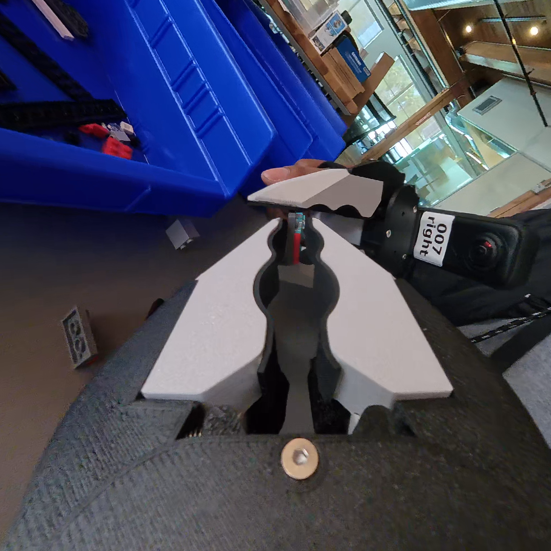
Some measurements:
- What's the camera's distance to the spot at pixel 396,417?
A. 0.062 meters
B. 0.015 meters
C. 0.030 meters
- A.
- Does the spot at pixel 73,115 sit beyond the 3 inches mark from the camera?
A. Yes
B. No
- A.
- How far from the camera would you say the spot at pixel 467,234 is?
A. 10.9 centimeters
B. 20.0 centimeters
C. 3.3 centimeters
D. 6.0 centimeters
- B.
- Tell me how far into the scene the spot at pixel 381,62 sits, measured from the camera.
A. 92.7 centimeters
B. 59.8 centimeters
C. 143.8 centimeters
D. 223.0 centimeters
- C.
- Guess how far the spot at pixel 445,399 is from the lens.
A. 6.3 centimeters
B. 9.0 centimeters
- A.
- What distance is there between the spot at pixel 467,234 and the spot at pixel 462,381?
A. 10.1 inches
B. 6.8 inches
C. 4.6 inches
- B.
